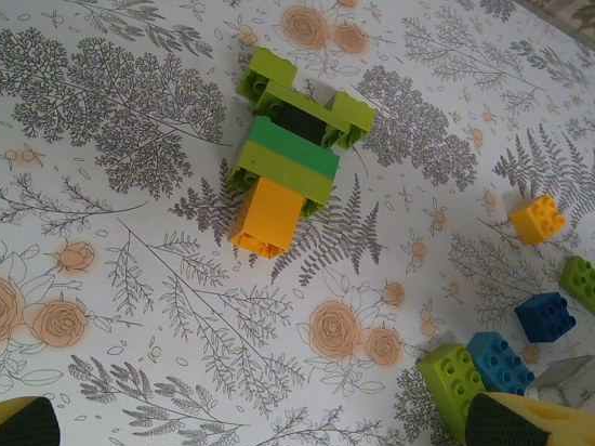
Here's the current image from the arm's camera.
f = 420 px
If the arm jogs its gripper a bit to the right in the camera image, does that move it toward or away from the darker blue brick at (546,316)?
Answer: toward
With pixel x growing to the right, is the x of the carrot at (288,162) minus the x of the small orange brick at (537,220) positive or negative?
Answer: negative
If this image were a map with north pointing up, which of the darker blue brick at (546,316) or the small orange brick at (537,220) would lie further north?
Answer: the small orange brick
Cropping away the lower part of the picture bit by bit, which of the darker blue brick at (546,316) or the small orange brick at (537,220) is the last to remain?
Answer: the small orange brick
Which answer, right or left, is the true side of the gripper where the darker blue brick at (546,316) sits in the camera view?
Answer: right
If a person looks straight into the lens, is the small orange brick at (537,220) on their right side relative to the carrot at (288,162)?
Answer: no
